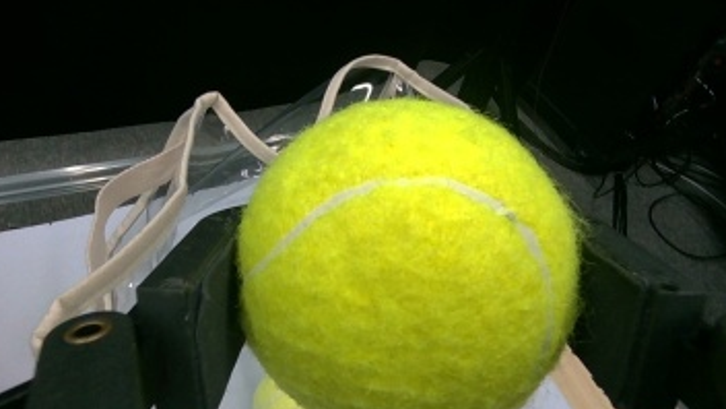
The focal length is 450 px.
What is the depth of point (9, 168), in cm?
125.6
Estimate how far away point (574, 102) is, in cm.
152.9
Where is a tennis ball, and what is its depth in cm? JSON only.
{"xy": [411, 236], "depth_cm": 5.2}
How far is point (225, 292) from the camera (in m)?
0.074
